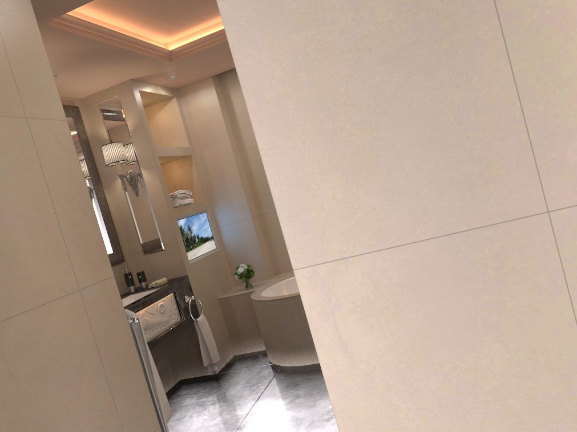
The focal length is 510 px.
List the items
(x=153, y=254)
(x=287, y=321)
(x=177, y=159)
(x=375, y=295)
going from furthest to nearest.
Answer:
(x=177, y=159) > (x=153, y=254) > (x=287, y=321) > (x=375, y=295)

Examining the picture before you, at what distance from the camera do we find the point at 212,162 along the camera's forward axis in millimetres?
4772

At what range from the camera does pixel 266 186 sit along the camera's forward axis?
4803mm

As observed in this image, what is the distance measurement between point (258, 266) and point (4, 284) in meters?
3.31

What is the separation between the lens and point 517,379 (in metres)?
0.84

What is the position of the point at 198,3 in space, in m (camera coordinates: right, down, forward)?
(-0.59, -1.41, 3.34)

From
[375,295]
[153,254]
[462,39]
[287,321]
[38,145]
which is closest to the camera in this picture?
[462,39]

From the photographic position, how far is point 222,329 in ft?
14.6

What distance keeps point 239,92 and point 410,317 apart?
4.16 m

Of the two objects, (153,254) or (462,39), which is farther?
(153,254)

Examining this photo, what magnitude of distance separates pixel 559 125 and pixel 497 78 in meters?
0.12

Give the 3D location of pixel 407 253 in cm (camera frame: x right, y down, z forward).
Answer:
(20, 6, 86)

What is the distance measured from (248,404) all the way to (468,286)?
2817 millimetres

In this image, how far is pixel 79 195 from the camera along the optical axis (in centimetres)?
192

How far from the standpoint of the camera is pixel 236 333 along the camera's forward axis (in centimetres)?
451

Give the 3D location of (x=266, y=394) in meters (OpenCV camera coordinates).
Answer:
(-0.15, 1.22, 3.44)

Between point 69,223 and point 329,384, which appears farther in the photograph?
point 69,223

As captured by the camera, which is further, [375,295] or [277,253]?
[277,253]

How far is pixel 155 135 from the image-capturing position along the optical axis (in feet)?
15.8

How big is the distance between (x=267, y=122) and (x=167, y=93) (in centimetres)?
394

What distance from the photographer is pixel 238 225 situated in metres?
4.78

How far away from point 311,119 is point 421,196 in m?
0.23

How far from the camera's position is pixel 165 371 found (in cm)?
412
